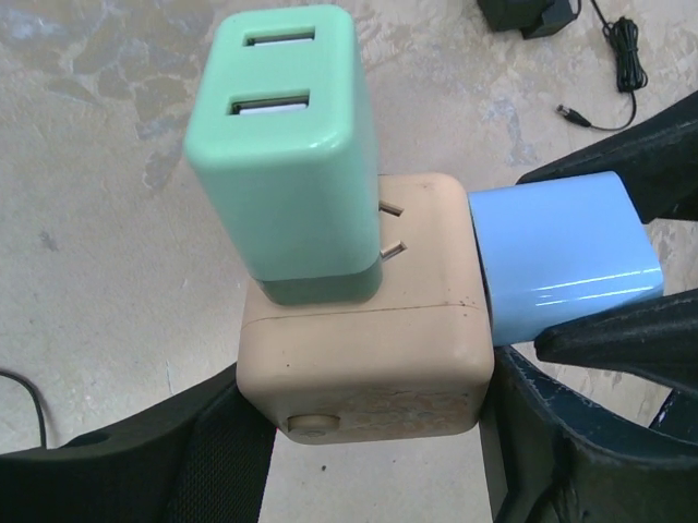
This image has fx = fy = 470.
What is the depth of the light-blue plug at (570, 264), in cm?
12.4
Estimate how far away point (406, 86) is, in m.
0.32
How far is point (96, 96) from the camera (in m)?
0.24
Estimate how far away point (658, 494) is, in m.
0.05
